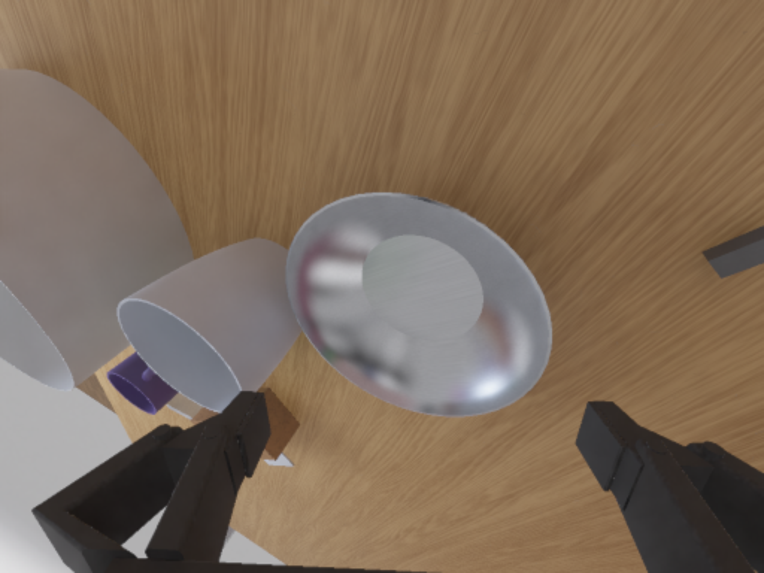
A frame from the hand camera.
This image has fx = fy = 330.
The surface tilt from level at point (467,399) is 54 deg.
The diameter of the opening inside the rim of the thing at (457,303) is 15.5 centimeters.
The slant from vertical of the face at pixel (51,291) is 2 deg.
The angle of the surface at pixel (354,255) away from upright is 57 deg.
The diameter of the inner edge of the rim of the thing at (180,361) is 9.5 centimeters.
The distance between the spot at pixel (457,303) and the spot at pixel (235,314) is 13.7 centimeters.
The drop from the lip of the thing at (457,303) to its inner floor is 3.5 centimeters.
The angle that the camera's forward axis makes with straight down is 42 deg.
